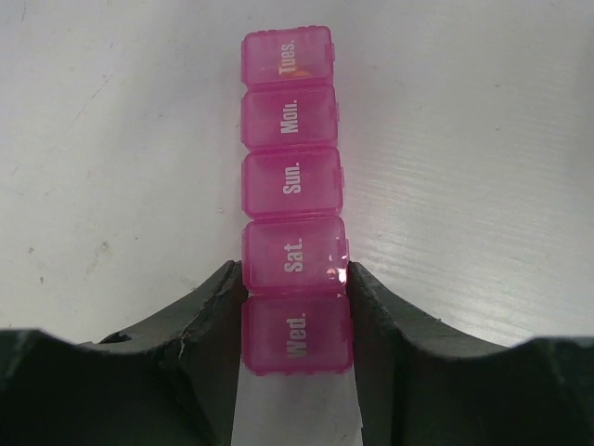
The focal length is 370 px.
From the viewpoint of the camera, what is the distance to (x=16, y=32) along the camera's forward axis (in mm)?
208

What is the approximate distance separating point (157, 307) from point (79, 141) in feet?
0.32

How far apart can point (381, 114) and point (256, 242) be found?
8.4 cm

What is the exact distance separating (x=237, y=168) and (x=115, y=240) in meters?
0.07

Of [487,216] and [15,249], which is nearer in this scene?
[487,216]

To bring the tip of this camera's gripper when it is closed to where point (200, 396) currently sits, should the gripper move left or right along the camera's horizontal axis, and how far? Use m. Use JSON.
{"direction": "left", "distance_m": 0.022}

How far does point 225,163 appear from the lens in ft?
0.56

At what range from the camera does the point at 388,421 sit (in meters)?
0.08

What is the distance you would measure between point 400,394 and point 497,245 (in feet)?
0.34

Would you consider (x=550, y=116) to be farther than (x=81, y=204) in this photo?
No

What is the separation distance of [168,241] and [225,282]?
64 mm

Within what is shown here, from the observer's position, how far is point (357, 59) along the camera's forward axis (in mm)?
174

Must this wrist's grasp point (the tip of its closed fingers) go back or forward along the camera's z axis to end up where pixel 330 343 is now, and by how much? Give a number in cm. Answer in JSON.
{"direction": "back", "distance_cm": 2.3}

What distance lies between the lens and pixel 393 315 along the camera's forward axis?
0.292 ft

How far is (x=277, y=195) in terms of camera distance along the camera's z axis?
0.458ft

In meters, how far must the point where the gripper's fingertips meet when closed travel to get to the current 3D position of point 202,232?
0.05

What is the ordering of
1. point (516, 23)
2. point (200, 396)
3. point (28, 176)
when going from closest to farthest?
point (200, 396), point (516, 23), point (28, 176)

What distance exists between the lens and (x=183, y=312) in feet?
0.30

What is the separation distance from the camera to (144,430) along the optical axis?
0.06 metres

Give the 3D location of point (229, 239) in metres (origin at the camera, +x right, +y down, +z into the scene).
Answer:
(-0.030, 0.006, 0.164)

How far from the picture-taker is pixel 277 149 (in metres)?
0.15

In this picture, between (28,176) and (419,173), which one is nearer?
(419,173)

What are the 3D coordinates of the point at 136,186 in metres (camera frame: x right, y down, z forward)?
(-0.078, -0.020, 0.176)

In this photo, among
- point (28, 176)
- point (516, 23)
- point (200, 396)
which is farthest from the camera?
point (28, 176)

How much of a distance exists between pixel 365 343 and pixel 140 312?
0.11 metres

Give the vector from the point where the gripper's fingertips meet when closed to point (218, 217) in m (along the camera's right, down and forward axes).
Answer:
(-0.036, -0.022, 0.017)

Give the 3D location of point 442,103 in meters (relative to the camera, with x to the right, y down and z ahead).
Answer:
(0.065, -0.055, 0.163)
